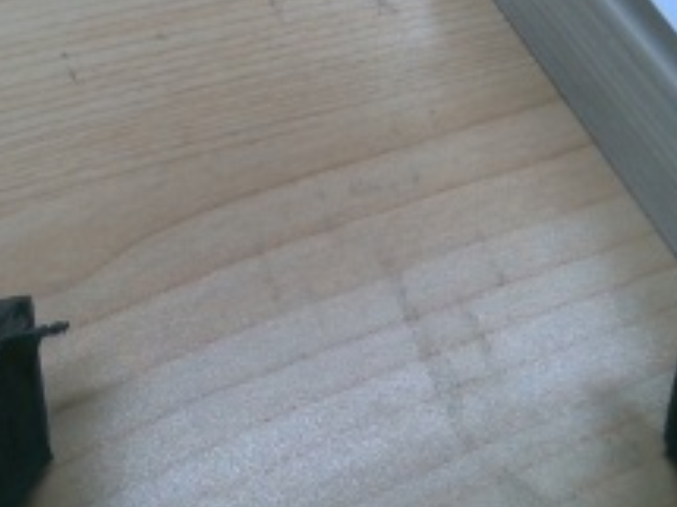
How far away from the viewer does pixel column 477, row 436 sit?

roughly 10.0 cm

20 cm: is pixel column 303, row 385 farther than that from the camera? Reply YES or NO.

NO

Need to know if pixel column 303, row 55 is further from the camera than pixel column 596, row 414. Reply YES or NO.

YES

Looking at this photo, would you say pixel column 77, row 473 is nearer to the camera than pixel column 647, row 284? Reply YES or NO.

YES

